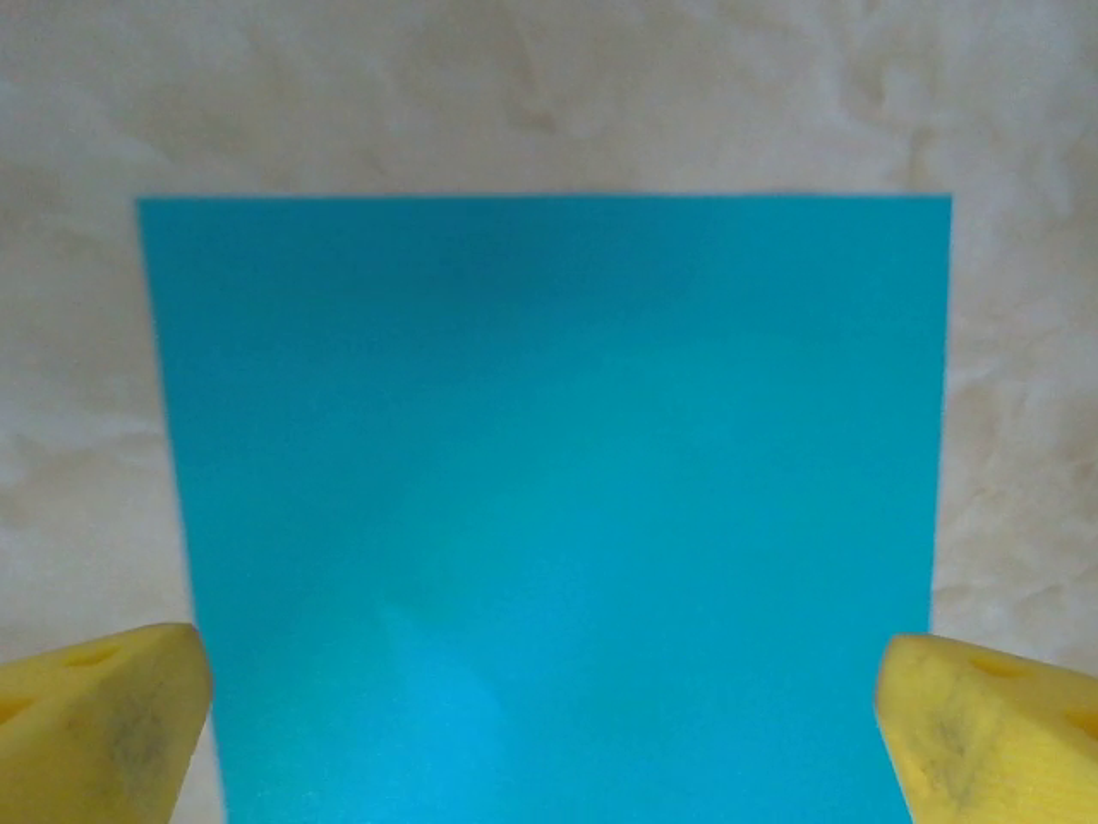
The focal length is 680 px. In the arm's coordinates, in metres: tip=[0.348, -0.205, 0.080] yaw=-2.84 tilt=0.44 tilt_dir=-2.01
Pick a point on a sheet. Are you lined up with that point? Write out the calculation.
Sheet: at (549, 481)
Spot straight below the gripper: (456, 529)
Error right in the image ~ 0.022 m
Error up in the image ~ 0.011 m
Image right, in the arm's axes = (cos(yaw), sin(yaw)) = (cos(-2.84), sin(-2.84)) = (-0.955, -0.297)
Image up, in the arm's axes = (-sin(yaw), cos(yaw)) = (0.297, -0.955)
Move = error right * image right + error up * image up = 0.022 * (-0.955, -0.297) + 0.011 * (0.297, -0.955) = (-0.018, -0.017) m
Goal = tip + move = (0.348, -0.205) + (-0.018, -0.017) = (0.330, -0.222) m
Length of the move = sqrt((-0.018)**2 + (-0.017)**2) = 0.025 m
Lined up (within 0.02 m)? 0.025 >= 0.02, so no
